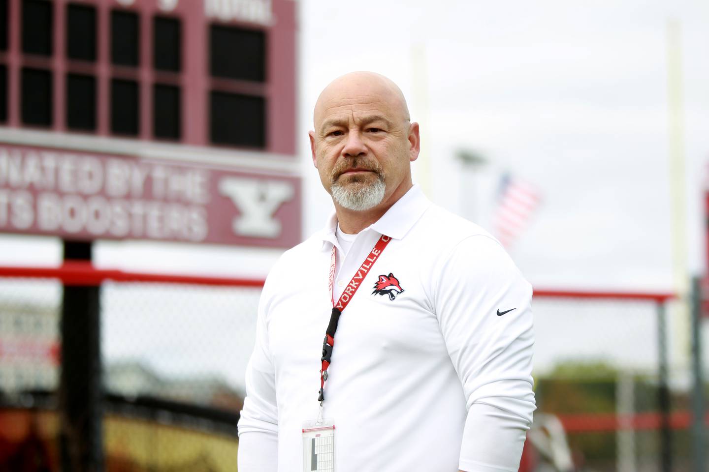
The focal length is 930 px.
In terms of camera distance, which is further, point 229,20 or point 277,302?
point 229,20

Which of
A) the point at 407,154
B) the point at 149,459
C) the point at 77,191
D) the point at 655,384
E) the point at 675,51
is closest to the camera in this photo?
the point at 407,154

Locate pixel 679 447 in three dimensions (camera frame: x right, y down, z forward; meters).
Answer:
(1.79, 1.16, 5.14)

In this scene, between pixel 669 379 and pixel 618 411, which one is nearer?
pixel 669 379

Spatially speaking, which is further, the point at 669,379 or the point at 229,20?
the point at 229,20

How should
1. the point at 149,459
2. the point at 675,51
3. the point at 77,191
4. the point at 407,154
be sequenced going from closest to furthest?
1. the point at 407,154
2. the point at 149,459
3. the point at 77,191
4. the point at 675,51

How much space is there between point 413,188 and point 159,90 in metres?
5.81

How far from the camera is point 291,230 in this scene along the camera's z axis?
25.8 feet

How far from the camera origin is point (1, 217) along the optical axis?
22.0ft

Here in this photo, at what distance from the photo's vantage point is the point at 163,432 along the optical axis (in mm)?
3959

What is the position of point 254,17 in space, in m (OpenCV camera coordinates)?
(-0.85, -1.87, 7.98)

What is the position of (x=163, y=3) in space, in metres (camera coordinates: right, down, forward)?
(-1.55, -1.88, 7.54)

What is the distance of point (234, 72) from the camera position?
788cm

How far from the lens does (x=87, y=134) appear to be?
7.11 metres

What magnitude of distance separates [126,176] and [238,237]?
3.39 feet

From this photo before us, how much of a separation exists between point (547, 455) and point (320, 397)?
16.9ft

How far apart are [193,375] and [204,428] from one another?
233 mm

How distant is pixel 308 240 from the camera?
2207 mm

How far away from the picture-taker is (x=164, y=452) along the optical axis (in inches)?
155

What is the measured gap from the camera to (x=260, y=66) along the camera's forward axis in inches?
315

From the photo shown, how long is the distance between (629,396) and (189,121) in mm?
3976

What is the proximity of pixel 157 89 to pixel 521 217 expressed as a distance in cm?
1042

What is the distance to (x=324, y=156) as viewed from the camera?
1997 millimetres
